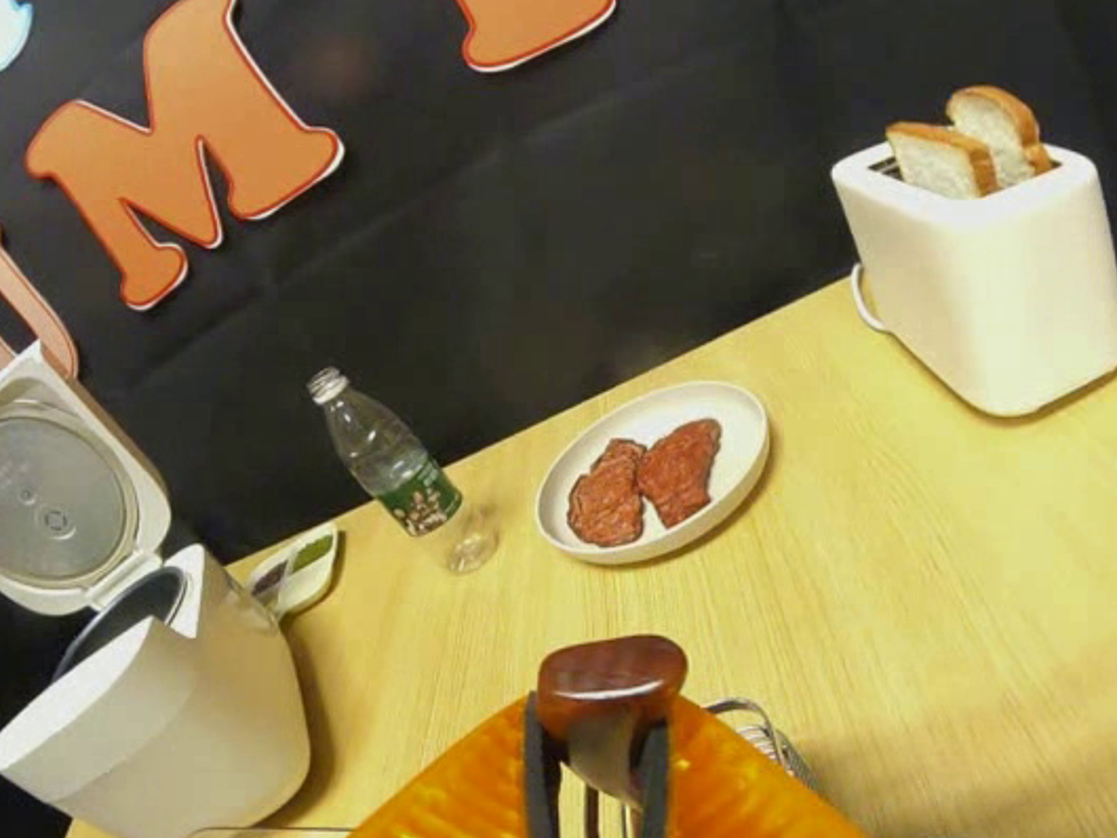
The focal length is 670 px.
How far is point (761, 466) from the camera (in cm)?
45.6
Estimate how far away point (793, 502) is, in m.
0.43
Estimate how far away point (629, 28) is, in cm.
55.8
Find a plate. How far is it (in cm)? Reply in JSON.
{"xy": [709, 398], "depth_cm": 56.4}
